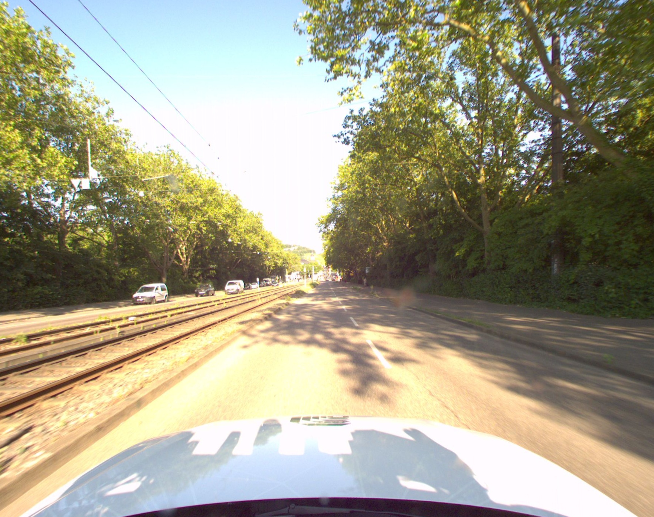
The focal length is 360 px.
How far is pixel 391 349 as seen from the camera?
310 inches

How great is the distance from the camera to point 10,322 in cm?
1800

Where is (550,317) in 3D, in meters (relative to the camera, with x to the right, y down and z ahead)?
(7.32, 1.94, 12.01)

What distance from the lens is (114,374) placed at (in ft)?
18.7

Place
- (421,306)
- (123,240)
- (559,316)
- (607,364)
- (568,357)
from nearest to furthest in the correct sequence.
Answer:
(607,364) → (568,357) → (559,316) → (421,306) → (123,240)

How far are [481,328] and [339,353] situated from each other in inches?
209

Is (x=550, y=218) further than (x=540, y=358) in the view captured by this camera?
Yes

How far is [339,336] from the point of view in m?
9.92

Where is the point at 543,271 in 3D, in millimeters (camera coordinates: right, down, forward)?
(9289, 593, 15797)

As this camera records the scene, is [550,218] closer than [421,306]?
Yes

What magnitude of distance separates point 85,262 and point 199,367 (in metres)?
32.2

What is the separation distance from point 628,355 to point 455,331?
477cm

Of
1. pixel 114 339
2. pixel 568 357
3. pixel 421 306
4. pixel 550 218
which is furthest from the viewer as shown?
pixel 421 306

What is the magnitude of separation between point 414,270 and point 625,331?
3016 centimetres

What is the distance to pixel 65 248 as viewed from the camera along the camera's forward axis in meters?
30.4

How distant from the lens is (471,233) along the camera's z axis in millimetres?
22293

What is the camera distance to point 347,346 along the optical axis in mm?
8391

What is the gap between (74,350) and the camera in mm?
7922

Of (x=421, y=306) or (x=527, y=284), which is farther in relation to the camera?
(x=421, y=306)

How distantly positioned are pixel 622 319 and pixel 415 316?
696 centimetres

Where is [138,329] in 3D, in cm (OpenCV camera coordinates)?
(-591, 220, 1095)

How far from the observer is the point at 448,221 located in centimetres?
2329

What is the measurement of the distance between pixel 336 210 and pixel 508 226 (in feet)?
117
